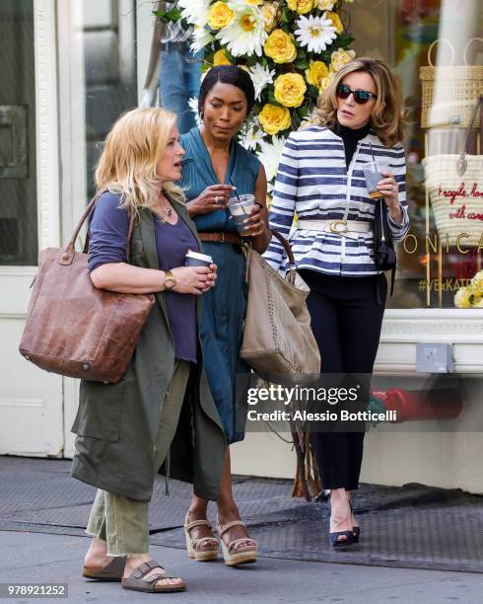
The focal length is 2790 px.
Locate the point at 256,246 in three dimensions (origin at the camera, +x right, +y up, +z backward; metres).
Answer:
(0.06, 0.21, -10.47)

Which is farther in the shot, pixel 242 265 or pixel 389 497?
pixel 389 497

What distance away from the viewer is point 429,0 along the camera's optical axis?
1317 cm

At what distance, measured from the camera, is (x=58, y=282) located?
9227 mm

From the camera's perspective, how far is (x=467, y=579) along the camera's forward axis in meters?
9.80

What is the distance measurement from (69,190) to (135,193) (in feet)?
18.8

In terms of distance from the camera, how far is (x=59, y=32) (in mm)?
14937

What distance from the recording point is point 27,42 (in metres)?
15.2

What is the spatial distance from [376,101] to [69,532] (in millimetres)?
2285

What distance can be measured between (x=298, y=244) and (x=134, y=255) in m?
1.86

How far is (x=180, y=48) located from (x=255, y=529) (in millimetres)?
3185

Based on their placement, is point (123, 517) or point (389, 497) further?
point (389, 497)

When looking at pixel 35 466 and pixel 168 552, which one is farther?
pixel 35 466

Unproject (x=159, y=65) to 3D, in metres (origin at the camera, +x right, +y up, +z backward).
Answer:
(-0.42, 1.21, -14.34)

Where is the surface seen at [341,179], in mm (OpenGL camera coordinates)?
(393, 482, -10977)

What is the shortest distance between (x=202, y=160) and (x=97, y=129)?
4.47 meters

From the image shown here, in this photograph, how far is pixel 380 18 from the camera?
13.3m

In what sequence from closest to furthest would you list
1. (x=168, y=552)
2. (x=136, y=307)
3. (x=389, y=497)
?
1. (x=136, y=307)
2. (x=168, y=552)
3. (x=389, y=497)

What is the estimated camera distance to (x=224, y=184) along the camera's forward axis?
10.4m

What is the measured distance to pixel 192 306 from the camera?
31.3 feet

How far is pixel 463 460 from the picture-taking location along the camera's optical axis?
42.2ft

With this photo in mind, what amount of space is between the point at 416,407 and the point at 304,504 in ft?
2.33

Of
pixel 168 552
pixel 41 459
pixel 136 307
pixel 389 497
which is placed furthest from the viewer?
pixel 41 459
